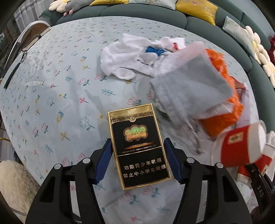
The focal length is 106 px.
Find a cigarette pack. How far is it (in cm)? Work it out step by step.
Location: (139, 151)
Opposite edges: (113, 152), (162, 140)
Size in the image = √((162 - 113)² + (152 - 140)²) = 50 px
Physical size ≈ 5.4 cm
Depth = focal length · physical size / size in the image = 106 · 5.4 / 50 = 11.4 cm
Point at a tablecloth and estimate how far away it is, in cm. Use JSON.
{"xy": [57, 82], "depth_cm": 16.4}
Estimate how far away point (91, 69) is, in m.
0.18
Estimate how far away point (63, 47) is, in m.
0.22
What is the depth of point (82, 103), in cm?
14.9
